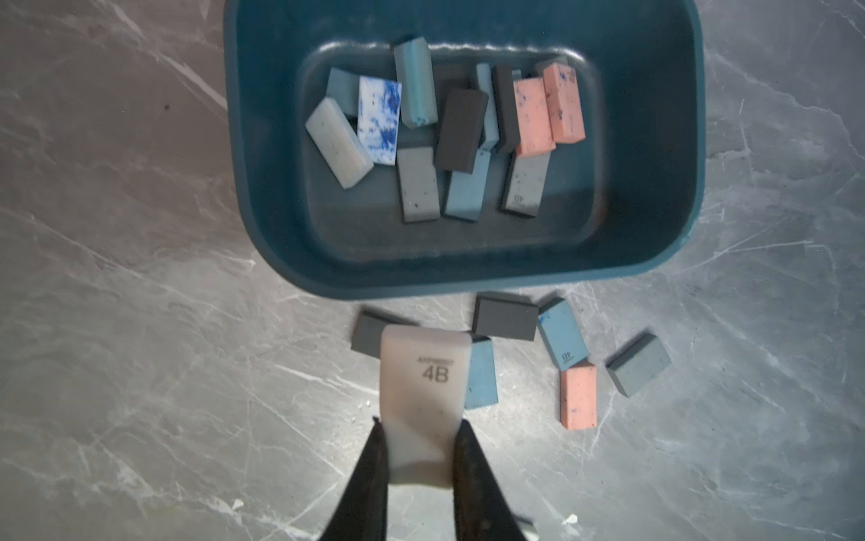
Let's figure out how wide the blue eraser at (560,331) is. Roughly is fine.
Answer:
Approximately 3 cm.
The blue eraser at (560,331): how long? Roughly is fine.
Answer:
It comes to about 5 cm.
between the blue eraser at (560,331) and the small white eraser at (334,138) which is further from camera
Answer:
The blue eraser, by depth.
